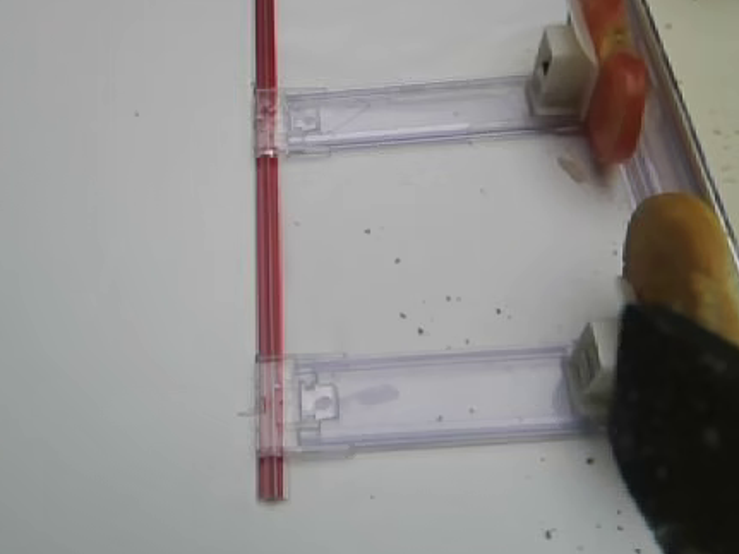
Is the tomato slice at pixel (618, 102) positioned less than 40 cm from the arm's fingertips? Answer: yes
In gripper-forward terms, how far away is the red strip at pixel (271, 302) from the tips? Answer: Looks like 21.0 cm.
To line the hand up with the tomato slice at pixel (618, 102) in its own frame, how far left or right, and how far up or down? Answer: It's 13.2 cm right and 2.6 cm down in the gripper's frame.
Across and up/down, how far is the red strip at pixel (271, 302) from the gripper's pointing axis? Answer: To line the gripper up with the red strip at pixel (271, 302) in its own frame, it should move 0.7 cm left and 11.2 cm down.
